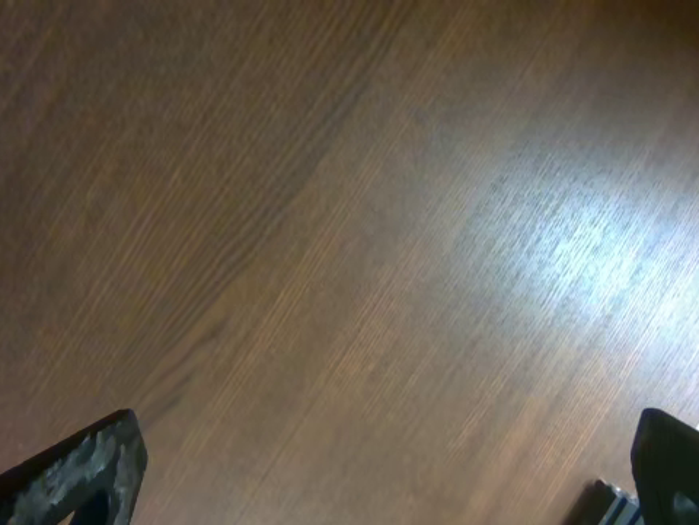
Checking: how far is the point at column 222, row 184 from the point at column 230, row 470? In centimeters, please. Return JSON.

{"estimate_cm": 18.1}

What distance separates the point at column 235, row 336 from the camera? In centimeters, please. Return JSON.

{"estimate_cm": 29.5}

At what distance from the camera does the point at column 405, row 78 appear? In centimeters, please. Return JSON.

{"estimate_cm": 28.3}

how far away is the point at column 405, row 78 from the point at column 246, row 64
In centimeters, please. Return JSON.

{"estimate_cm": 9.2}

